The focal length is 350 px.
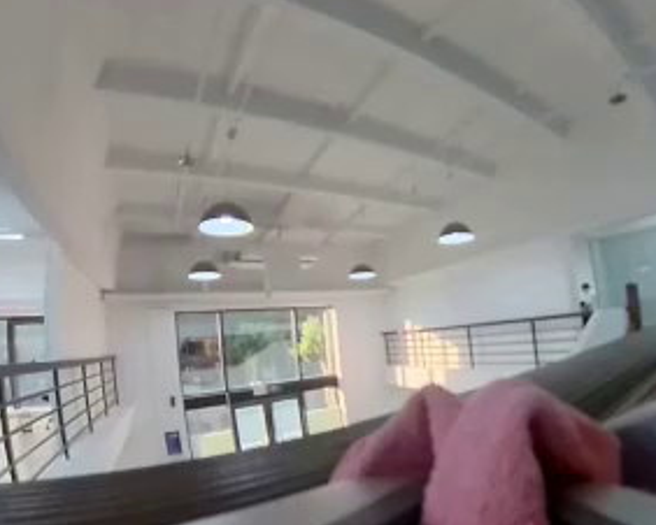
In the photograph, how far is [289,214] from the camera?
6769 mm

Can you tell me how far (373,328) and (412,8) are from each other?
583.1 cm

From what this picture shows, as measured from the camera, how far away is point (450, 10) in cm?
273.4

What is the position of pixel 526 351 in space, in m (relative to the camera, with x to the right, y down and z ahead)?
(3.163, 1.478, 4.922)

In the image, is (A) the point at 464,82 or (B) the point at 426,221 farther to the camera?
(B) the point at 426,221

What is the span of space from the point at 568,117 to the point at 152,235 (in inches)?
298.60

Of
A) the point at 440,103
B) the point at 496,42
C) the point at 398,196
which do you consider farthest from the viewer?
the point at 398,196

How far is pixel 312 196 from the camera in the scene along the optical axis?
640.8cm

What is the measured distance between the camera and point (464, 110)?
4159 mm

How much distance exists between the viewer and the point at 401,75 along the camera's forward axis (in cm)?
367.2

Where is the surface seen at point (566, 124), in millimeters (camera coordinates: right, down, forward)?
(3387, -2220, 4251)

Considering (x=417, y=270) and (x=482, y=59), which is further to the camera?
(x=417, y=270)

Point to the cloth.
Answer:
(494, 514)

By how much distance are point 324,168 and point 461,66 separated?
2701 mm

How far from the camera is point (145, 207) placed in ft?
20.318

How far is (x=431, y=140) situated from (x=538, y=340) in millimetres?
3604

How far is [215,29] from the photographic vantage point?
3.047 metres

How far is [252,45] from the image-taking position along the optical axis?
330.6cm
